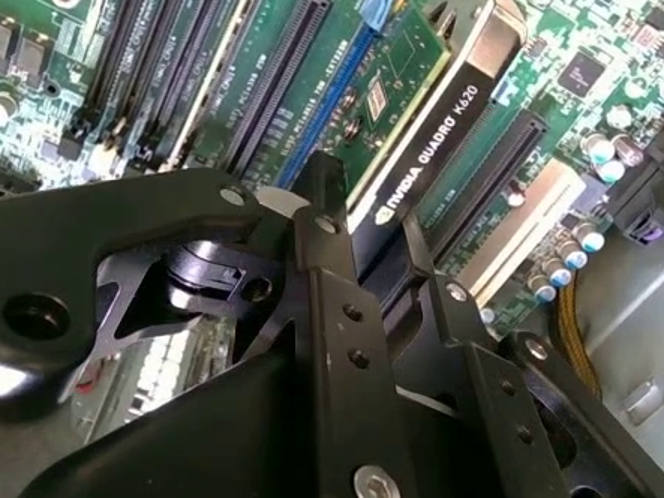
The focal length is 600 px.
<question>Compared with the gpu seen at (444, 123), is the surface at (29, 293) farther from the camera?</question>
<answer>No.</answer>
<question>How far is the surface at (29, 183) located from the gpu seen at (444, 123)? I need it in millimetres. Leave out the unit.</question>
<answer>154</answer>
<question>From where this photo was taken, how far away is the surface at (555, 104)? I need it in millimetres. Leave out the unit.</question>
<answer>195</answer>
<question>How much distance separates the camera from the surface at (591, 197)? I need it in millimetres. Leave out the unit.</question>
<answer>209</answer>
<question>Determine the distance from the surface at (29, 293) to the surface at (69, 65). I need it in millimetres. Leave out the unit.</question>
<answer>141</answer>
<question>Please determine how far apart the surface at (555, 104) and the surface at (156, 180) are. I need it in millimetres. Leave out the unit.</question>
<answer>144</answer>
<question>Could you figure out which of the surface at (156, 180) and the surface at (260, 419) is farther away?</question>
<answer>surface at (156, 180)</answer>
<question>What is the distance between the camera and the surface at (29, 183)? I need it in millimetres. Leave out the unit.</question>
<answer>208</answer>
